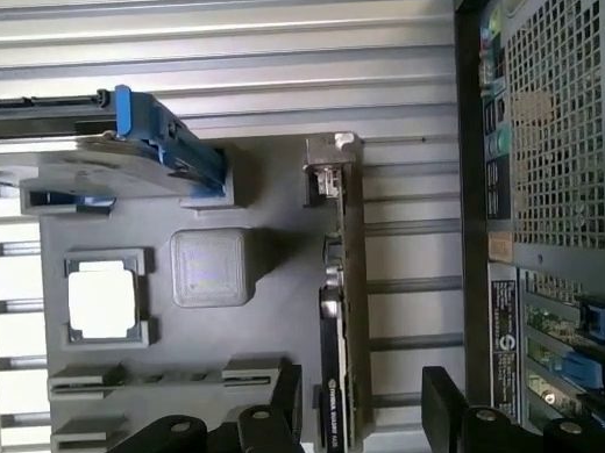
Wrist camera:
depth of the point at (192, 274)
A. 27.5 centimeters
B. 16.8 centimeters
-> B
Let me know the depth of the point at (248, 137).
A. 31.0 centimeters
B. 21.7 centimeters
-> A
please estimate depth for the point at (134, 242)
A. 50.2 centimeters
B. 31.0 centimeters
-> B
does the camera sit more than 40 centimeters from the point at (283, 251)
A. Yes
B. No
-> B
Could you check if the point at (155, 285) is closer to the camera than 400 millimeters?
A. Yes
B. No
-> A
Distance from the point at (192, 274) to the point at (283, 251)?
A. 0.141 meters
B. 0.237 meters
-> A
